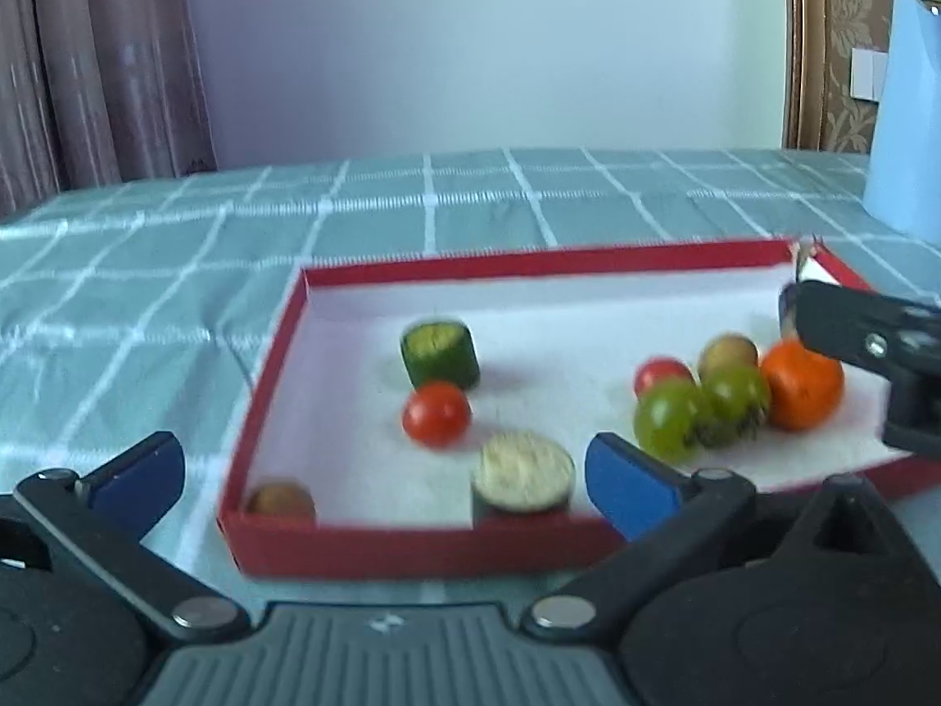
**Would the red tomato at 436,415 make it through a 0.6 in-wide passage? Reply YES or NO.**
NO

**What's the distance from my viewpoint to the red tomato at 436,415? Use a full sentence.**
The depth of the red tomato at 436,415 is 9.4 in.

